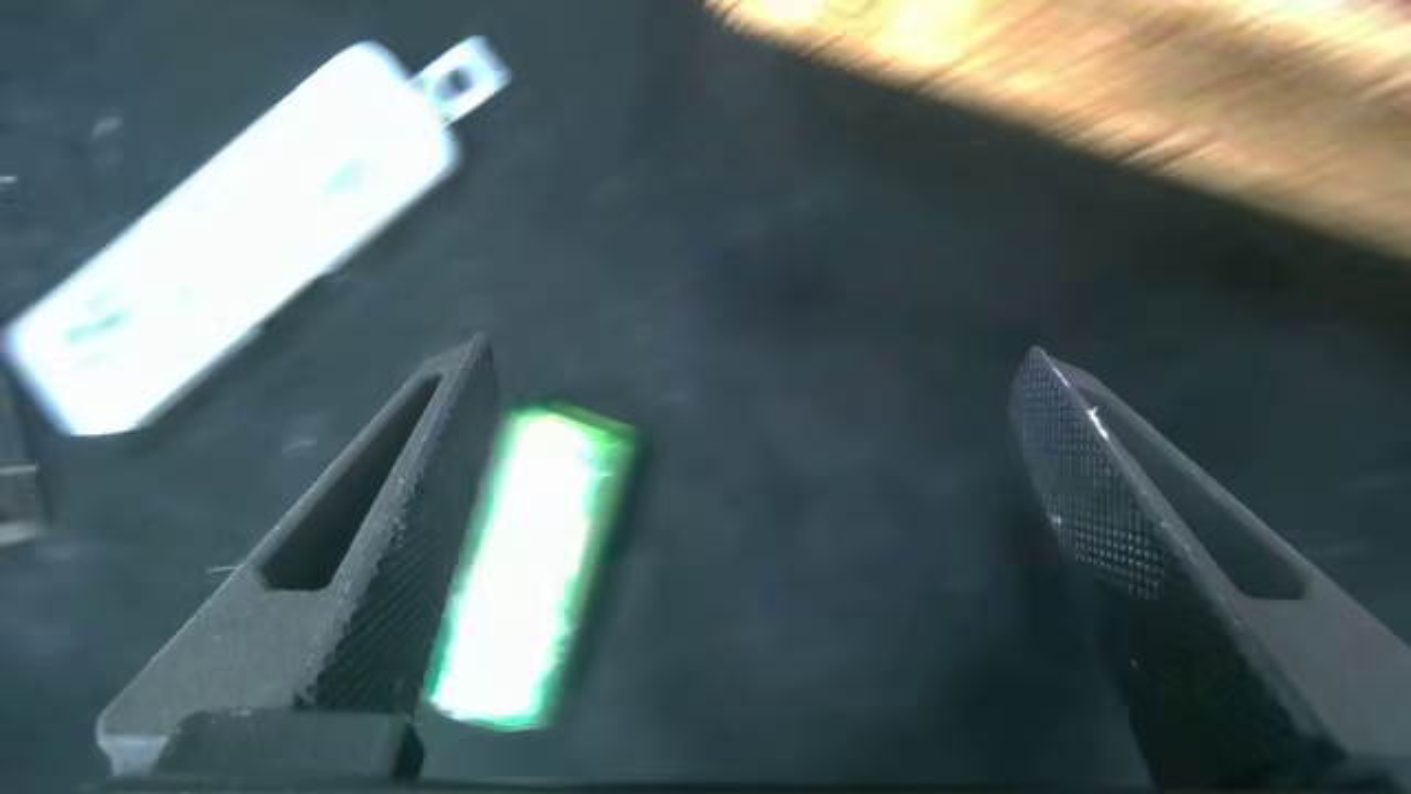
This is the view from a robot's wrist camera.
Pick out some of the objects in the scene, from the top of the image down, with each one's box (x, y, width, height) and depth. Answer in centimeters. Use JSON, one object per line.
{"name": "wooden block", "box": [710, 0, 701, 258], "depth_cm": 14.1}
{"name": "white USB flash drive", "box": [4, 37, 505, 397], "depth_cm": 17.8}
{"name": "gray metal part", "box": [97, 337, 403, 439], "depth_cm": 7.0}
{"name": "gray metal part", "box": [1012, 348, 399, 437], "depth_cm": 7.1}
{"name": "green rectangular block", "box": [423, 406, 214, 324], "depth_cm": 17.6}

